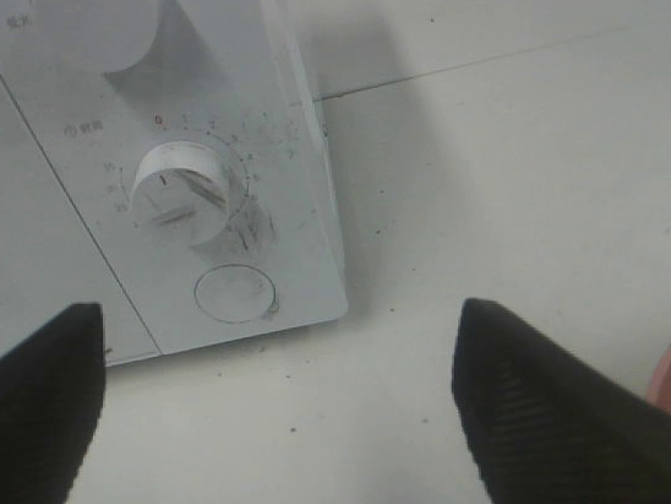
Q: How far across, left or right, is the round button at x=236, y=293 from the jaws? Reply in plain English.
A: To be in line with the round button at x=236, y=293, the fingertips should slide 1.6 centimeters to the left.
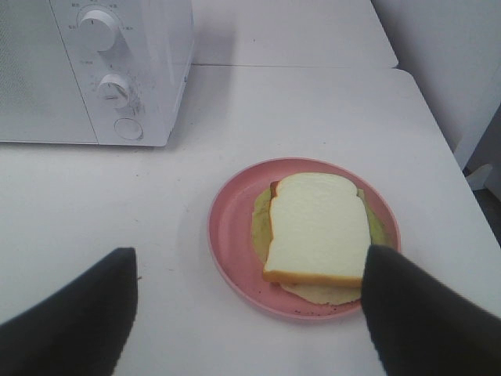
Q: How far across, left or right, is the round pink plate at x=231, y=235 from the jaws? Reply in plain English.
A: To be in line with the round pink plate at x=231, y=235, the fingertips should slide 1.6 centimeters to the left.
